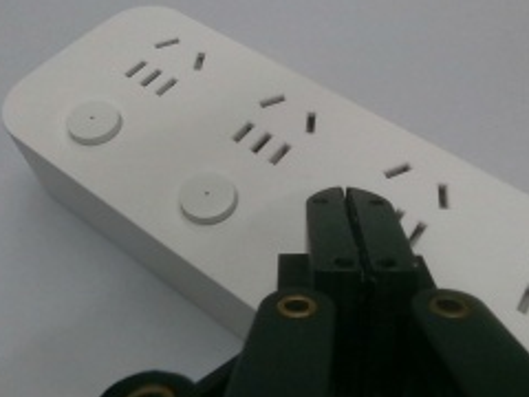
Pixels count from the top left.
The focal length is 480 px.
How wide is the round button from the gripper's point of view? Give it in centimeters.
about 1.4 cm
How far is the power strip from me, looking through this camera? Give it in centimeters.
about 13.0 cm
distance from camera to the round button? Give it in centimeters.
about 12.1 cm
